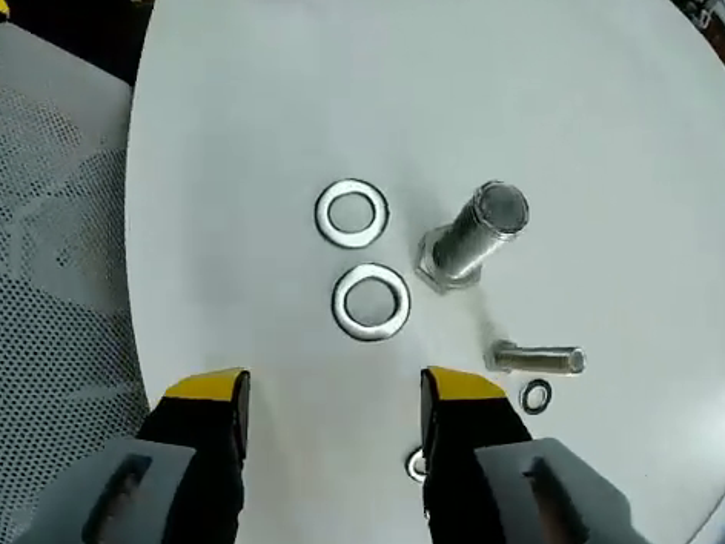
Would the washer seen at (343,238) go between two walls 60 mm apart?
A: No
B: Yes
B
